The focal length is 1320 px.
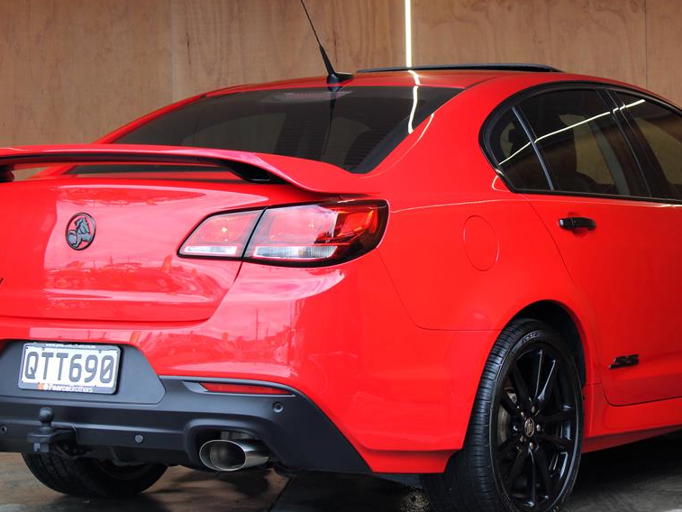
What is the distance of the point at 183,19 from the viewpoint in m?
8.36

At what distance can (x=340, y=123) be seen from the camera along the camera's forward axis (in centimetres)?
409

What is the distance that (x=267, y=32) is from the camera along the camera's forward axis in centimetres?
835

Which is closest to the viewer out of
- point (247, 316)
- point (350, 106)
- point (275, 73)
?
point (247, 316)

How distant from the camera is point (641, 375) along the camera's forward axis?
15.1 feet

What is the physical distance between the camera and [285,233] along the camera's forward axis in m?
3.48

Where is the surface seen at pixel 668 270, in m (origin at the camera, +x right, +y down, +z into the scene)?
(1.18, 0.05, 4.71)

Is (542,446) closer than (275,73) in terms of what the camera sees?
Yes

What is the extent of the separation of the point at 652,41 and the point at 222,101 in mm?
4519

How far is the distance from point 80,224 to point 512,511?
5.07ft

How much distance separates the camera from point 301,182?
3.47 metres

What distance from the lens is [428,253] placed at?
3.71 m

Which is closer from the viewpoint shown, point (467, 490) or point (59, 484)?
point (467, 490)

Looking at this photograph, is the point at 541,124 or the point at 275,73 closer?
the point at 541,124

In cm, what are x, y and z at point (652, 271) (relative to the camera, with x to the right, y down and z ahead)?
(110, 6, 462)

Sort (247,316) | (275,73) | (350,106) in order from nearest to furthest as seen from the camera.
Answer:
(247,316)
(350,106)
(275,73)

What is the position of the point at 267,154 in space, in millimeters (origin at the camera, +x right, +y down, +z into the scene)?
(-201, -276, 3618)

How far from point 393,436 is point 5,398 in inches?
42.5

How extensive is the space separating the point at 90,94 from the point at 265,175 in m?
5.06

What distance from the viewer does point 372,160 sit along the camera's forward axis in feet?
12.4

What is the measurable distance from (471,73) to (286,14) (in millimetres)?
3893

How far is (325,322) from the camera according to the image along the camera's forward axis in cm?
347

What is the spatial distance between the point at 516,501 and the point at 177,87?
16.0 feet
